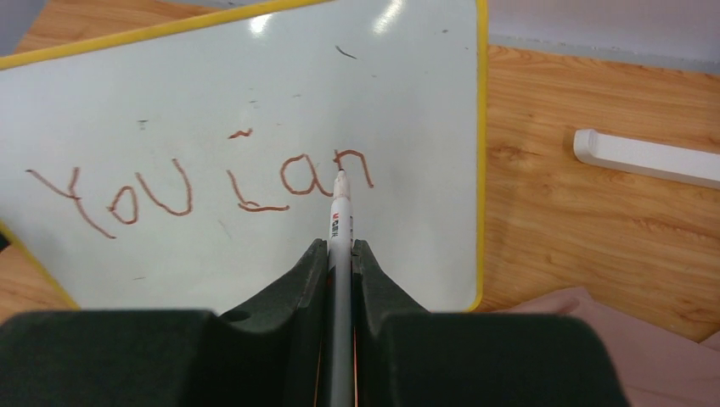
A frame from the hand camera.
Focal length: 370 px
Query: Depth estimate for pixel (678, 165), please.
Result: about 14.3 inches
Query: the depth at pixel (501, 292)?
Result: about 14.3 inches
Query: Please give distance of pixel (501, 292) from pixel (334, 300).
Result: about 11.8 inches
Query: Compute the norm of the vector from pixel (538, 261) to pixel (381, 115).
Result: about 10.0 inches
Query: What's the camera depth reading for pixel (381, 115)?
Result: about 8.6 inches
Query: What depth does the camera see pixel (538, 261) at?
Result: about 14.5 inches
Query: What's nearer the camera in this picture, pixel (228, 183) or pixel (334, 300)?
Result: pixel (334, 300)
